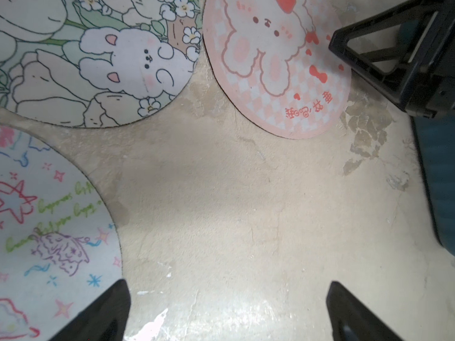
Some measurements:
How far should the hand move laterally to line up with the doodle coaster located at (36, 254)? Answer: Left 121 mm
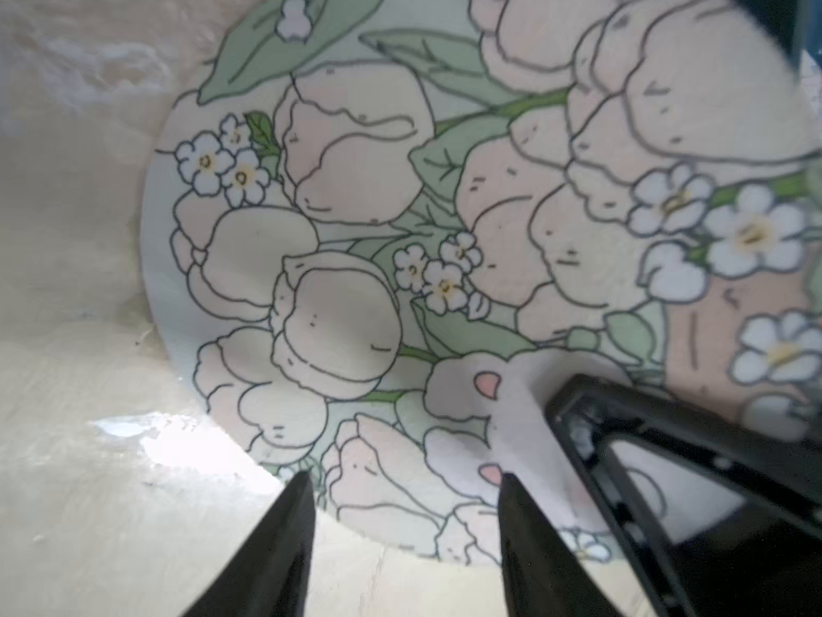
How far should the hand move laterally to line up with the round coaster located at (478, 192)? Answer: Right 18 mm
